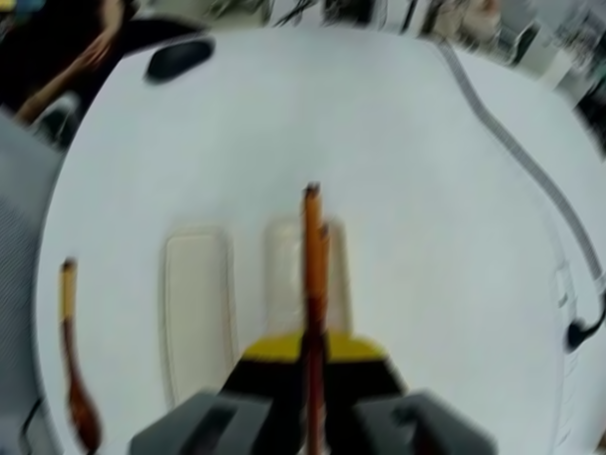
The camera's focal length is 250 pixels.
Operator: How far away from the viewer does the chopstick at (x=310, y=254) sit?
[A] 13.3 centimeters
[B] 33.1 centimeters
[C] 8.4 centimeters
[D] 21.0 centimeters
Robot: [A]
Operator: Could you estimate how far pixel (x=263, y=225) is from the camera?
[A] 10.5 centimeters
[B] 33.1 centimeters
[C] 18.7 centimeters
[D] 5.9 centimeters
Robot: [C]
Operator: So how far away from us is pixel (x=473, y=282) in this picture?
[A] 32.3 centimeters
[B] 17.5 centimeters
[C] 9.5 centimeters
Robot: [B]
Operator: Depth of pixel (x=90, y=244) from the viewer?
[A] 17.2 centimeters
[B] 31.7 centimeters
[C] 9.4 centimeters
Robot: [A]
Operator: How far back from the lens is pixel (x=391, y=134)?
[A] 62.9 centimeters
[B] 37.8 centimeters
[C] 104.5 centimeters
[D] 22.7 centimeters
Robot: [D]
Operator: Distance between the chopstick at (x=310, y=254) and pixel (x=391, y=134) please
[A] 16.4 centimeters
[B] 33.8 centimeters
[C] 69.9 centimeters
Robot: [A]
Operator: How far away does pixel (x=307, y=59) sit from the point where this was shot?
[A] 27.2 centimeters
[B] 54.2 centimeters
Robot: [A]
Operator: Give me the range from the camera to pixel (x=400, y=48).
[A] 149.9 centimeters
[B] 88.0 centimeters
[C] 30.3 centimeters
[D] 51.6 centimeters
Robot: [C]
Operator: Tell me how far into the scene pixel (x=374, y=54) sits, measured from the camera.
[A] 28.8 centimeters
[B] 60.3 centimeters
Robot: [A]
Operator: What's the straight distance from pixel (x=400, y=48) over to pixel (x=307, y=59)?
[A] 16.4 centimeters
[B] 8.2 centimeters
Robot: [A]
